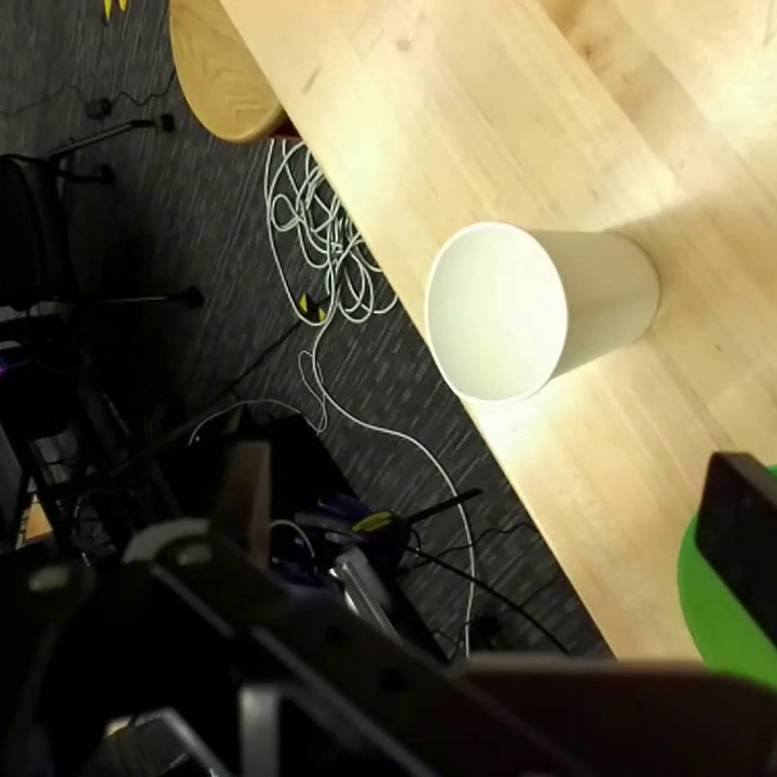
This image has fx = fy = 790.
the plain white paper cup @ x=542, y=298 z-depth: 34.1 cm.
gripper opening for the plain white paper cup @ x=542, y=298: 7.3 cm.
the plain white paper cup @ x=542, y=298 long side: 10.4 cm.
